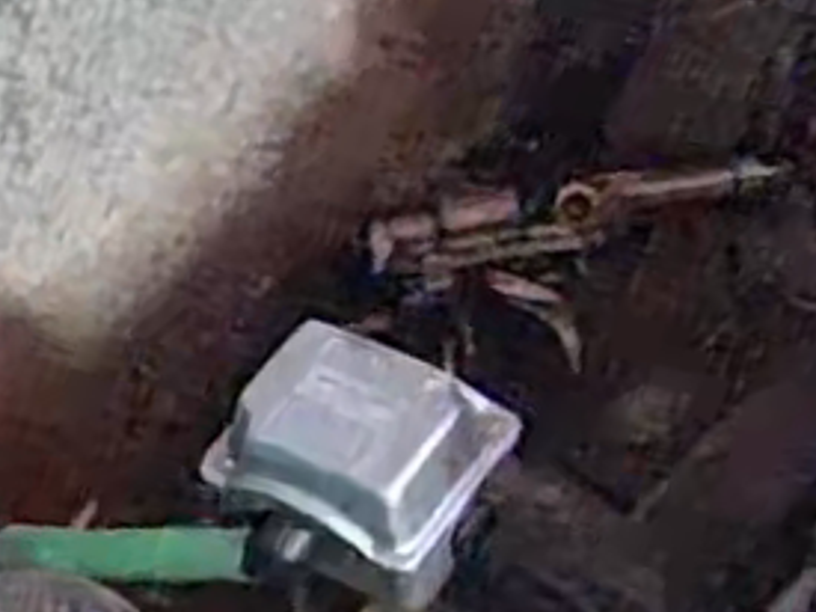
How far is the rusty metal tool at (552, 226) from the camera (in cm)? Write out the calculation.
Edges: (364, 253), (785, 168)
True size across the view ≈ 34.4 cm
Size in the image = √((785 − 364)² + (253 − 168)²) = 429 px
Focal length ≈ 1770 px
Depth = focal length × true size ÷ size in the image = 1770 × 34.4 ÷ 429 = 141.9 cm
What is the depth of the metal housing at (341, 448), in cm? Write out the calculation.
Edges: (239, 393), (467, 513)
True size across the view ≈ 8.6 cm
Size in the image = √((467 − 239)² + (513 − 393)²) = 258 px
Depth = focal length × true size ÷ size in the image = 1770 × 8.6 ÷ 258 = 59.0 cm
